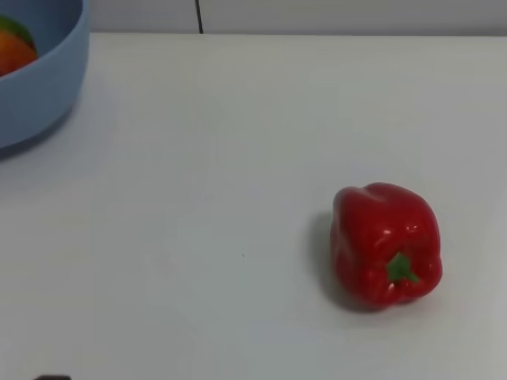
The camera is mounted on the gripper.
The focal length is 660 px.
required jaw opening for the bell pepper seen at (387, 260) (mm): 74
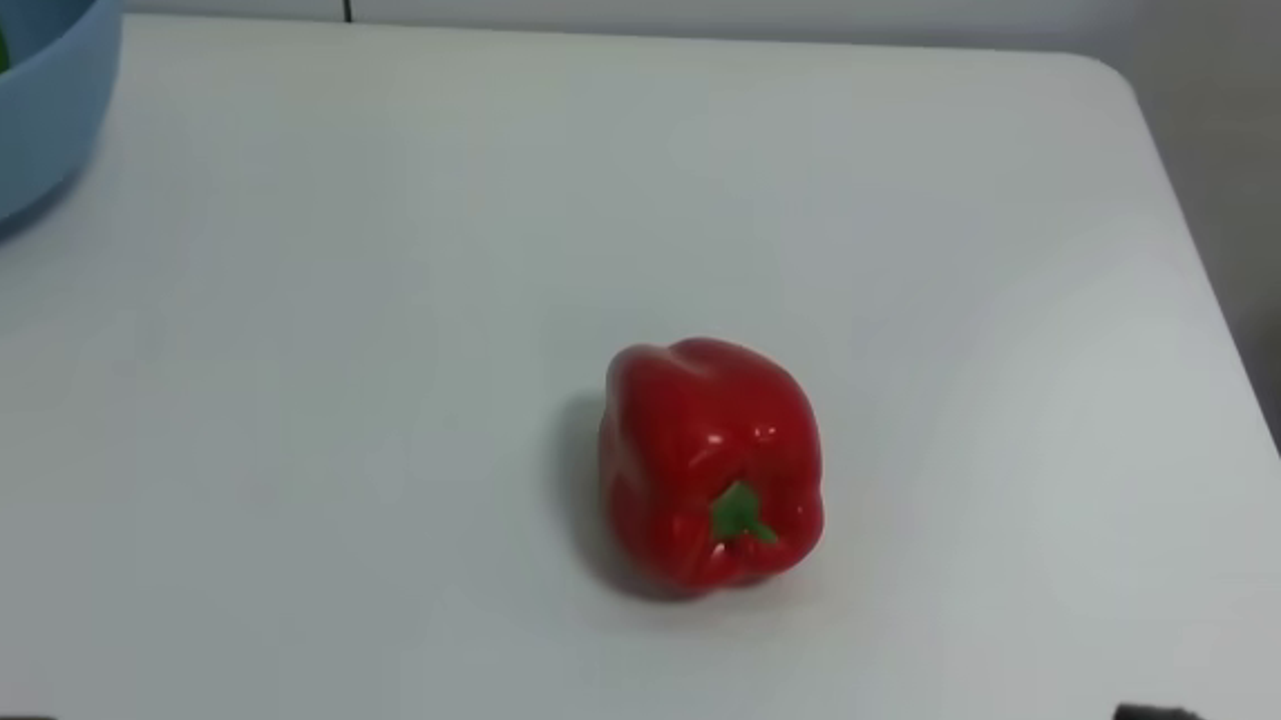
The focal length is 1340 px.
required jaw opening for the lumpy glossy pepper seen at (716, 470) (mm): 72
